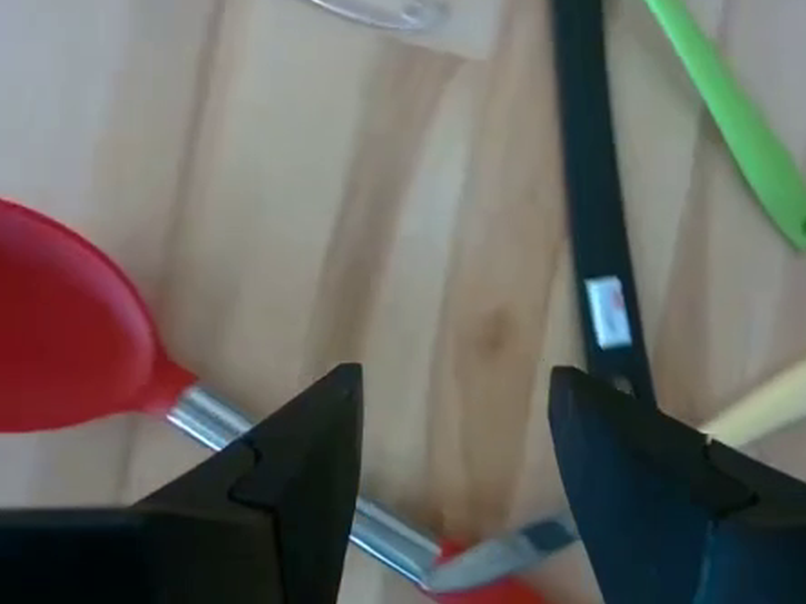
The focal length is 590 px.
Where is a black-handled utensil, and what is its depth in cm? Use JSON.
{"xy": [599, 227], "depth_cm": 21.8}
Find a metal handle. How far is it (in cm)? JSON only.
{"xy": [211, 421], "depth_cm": 20.1}
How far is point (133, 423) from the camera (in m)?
0.210
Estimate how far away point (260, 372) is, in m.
0.214
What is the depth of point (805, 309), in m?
0.234
